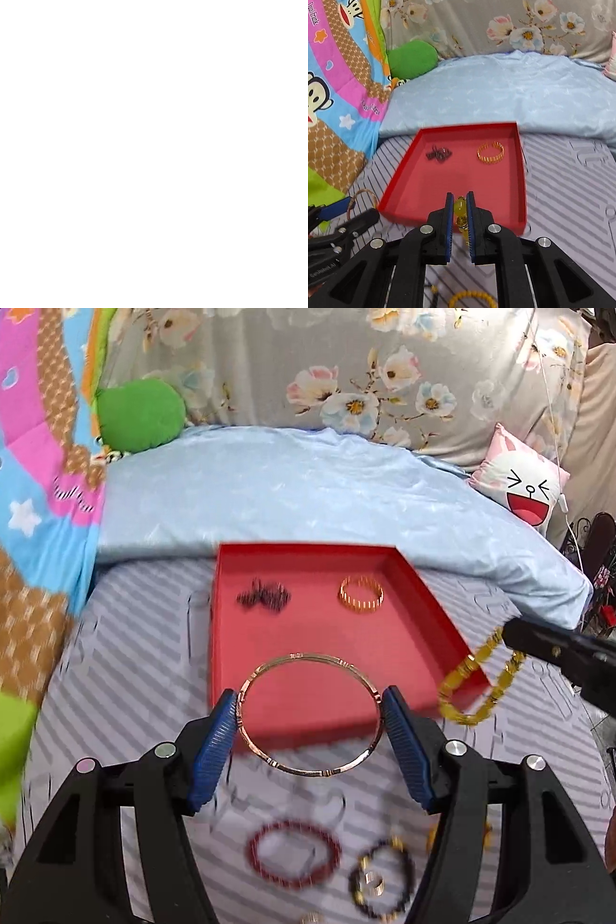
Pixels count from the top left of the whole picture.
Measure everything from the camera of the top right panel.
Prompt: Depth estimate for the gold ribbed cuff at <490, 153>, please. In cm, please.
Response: 35.4

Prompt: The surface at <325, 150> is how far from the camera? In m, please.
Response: 0.368

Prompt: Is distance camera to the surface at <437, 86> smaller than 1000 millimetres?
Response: yes

